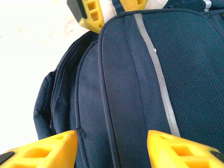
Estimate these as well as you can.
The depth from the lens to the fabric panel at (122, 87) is 5.4 inches.
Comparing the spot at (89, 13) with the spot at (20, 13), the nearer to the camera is the spot at (89, 13).
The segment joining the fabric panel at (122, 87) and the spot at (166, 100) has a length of 1.7 inches.
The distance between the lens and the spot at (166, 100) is 5.1 inches.
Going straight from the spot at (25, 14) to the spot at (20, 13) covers 0.5 inches.
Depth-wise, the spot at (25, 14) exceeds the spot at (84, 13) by 5.9 inches.
